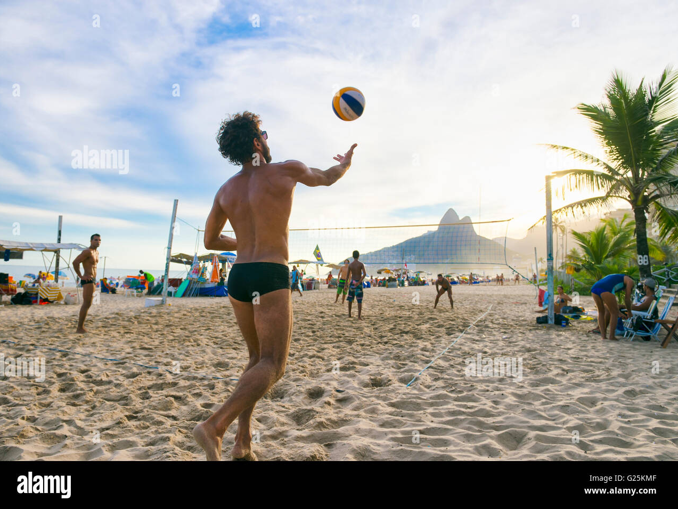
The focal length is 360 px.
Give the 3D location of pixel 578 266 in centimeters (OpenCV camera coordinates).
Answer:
(1133, 55, 1714)

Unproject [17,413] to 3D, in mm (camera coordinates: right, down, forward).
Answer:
(-2074, 1024, 2314)

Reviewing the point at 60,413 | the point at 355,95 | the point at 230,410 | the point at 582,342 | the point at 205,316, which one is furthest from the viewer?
the point at 205,316

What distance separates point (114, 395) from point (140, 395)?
0.61 ft

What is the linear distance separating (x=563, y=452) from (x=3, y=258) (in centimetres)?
1884

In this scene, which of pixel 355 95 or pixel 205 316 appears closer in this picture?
pixel 355 95

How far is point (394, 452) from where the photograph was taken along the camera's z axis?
1.81 metres

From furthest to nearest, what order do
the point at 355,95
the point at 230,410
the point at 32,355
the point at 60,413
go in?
the point at 32,355
the point at 355,95
the point at 60,413
the point at 230,410

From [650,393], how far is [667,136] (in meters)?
6.97

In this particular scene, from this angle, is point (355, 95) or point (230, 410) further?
point (355, 95)

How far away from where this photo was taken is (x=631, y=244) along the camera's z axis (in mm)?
15439

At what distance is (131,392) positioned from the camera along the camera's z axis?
9.07 ft

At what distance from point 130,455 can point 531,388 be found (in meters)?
2.82

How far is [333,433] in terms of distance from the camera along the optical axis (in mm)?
2049

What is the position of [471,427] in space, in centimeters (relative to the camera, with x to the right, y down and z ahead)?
(78, 102, 214)

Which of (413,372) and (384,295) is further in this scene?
(384,295)

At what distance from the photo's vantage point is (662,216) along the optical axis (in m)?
7.48

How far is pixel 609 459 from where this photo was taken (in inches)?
67.9

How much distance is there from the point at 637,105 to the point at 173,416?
9497mm

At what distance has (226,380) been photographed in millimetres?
3103

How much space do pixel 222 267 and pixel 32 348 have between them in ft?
47.2

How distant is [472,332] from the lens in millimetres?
5886

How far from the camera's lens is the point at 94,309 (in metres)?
9.11
